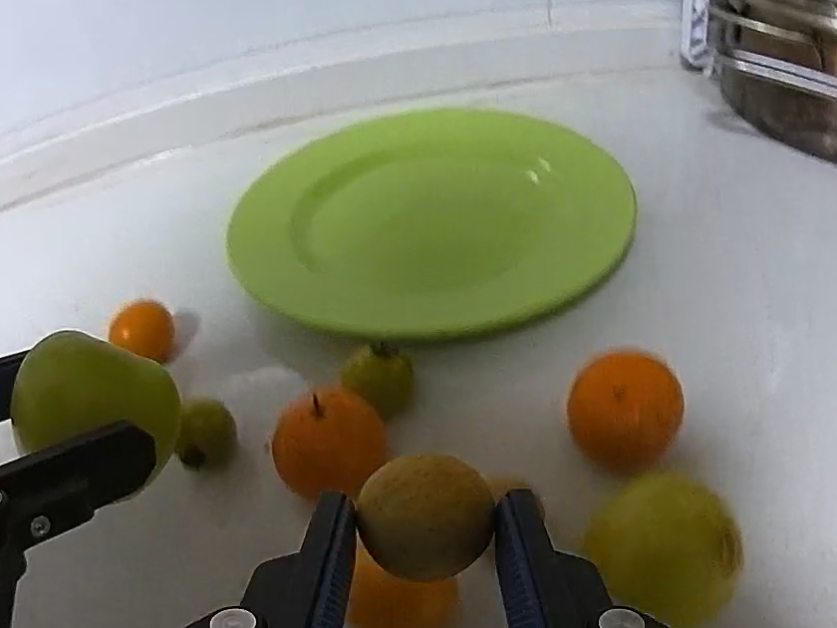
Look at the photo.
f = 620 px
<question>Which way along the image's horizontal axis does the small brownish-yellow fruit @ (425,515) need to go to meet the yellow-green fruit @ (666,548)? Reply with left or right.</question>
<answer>right</answer>
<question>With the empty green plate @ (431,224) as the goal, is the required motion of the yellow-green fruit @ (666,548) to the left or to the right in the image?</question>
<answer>left</answer>
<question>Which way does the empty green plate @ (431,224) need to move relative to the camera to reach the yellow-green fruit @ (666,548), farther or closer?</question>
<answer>closer</answer>
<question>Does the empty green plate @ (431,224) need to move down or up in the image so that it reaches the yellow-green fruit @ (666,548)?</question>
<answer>down</answer>
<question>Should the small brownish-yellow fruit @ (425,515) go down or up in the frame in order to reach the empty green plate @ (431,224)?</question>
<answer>up</answer>
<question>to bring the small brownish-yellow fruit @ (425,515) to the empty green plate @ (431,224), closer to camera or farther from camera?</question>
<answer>farther</answer>
